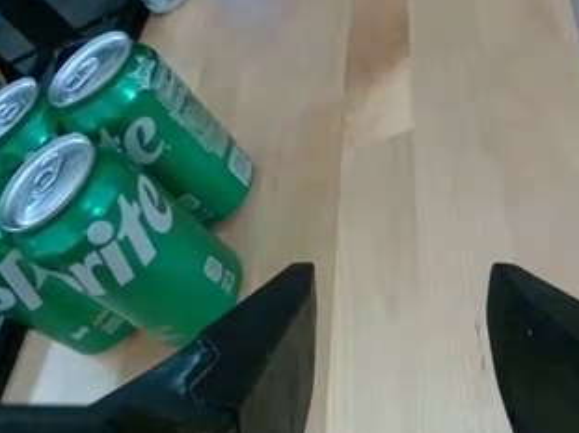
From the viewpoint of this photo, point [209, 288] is 32.4 centimeters away.
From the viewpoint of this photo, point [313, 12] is 47.9 centimeters away.
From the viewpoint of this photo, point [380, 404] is 26.7 centimeters away.
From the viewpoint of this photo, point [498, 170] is 30.3 centimeters away.
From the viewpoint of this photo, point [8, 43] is 328.4 centimeters away.
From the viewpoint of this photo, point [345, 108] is 39.1 centimeters away.
